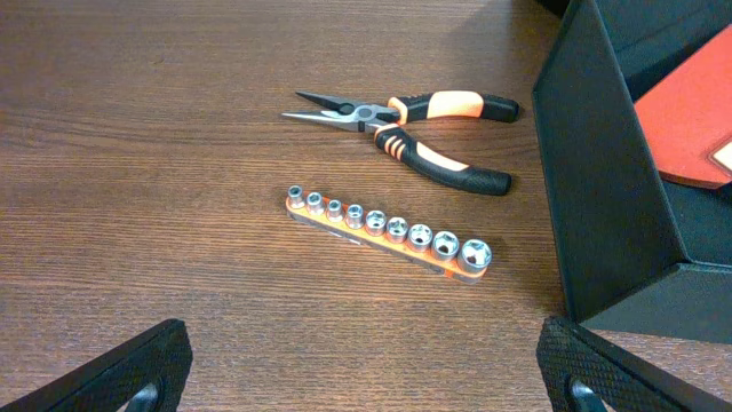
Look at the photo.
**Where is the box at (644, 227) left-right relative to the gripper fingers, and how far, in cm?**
right by 11

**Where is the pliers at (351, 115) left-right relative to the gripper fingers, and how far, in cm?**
left by 1

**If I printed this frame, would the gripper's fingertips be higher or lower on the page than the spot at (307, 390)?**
Higher.

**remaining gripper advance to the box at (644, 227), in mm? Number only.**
52

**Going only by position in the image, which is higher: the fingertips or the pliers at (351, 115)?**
The pliers at (351, 115).

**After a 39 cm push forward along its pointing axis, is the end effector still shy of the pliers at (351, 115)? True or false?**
False.

